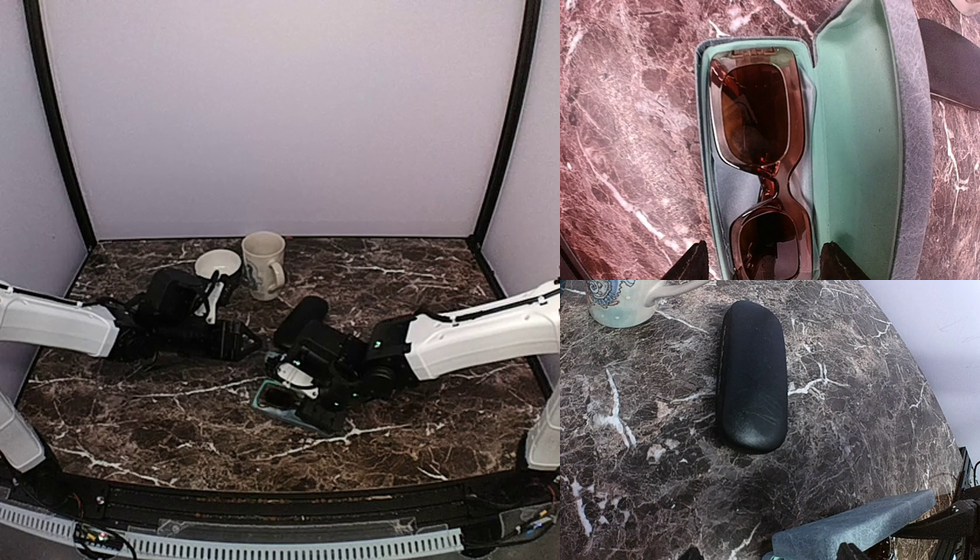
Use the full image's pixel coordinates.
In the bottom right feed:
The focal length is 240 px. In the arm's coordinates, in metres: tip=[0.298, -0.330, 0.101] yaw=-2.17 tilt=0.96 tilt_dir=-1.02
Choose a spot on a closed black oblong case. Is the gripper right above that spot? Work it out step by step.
Closed black oblong case: at (752, 376)
Going straight down, the gripper lands at: (712, 546)
Error right in the image ≈ 0.012 m
Error up in the image ≈ 0.127 m
Image right, in the arm's axes = (cos(yaw), sin(yaw)) = (cos(-2.17), sin(-2.17)) = (-0.564, -0.826)
Image up, in the arm's axes = (-sin(yaw), cos(yaw)) = (0.826, -0.564)
Move = error right × image right + error up × image up = 0.012 × (-0.564, -0.826) + 0.127 × (0.826, -0.564) = (0.098, -0.082) m
New position = tip + move = (0.298, -0.330) + (0.098, -0.082) = (0.396, -0.412) m
Length of the move = √(0.098² + (-0.082)²) = 0.128 m
Lined up (within 0.02 m)? 0.128 ≥ 0.02, so no
